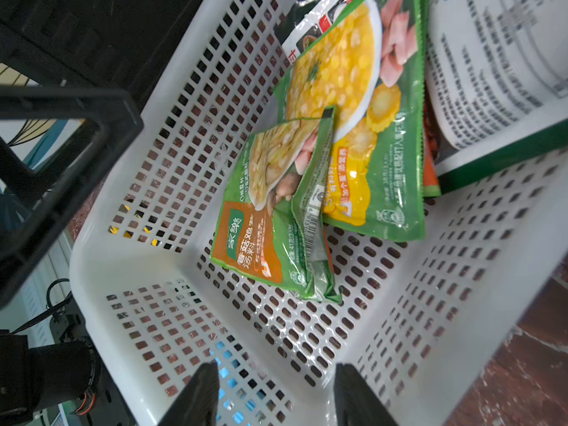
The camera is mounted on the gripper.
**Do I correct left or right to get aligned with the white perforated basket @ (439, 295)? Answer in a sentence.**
Compared with the jaws, the white perforated basket @ (439, 295) is off to the right.

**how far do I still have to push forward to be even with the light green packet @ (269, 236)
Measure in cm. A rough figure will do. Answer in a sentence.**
Along the gripper's pointing direction, the light green packet @ (269, 236) lies ahead of the fingertips by 10cm.

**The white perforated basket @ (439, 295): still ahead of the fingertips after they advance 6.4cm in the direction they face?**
no

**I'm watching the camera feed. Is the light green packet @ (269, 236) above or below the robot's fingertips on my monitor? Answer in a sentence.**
The light green packet @ (269, 236) appears above the robot's fingertips in the photo.

